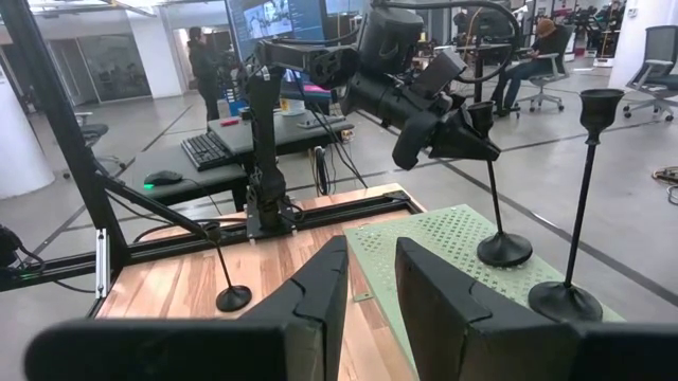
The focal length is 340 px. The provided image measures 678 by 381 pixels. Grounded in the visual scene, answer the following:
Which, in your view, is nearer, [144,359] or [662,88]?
[144,359]

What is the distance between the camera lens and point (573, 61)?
5.461m

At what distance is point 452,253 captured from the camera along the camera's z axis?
19.05 inches

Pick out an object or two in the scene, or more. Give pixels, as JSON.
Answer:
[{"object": "held tall holder", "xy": [491, 181]}]

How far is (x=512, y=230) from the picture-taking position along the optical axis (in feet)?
7.619

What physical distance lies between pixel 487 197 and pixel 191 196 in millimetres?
2381

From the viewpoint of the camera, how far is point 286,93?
48.46 inches

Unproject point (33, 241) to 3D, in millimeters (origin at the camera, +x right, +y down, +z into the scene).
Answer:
(-2354, 383, 2630)

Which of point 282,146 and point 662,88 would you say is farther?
point 662,88

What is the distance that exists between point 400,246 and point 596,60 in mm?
6830

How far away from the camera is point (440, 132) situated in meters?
0.408

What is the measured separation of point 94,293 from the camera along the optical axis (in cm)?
72.1

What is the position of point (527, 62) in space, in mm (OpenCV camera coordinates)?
(2396, -1646, 4346)

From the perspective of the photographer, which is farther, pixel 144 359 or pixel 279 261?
pixel 279 261

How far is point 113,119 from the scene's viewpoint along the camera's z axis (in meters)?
5.189

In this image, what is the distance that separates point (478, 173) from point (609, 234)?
1188 millimetres

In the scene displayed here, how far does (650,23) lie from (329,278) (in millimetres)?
6208

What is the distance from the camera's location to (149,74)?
18.298 ft
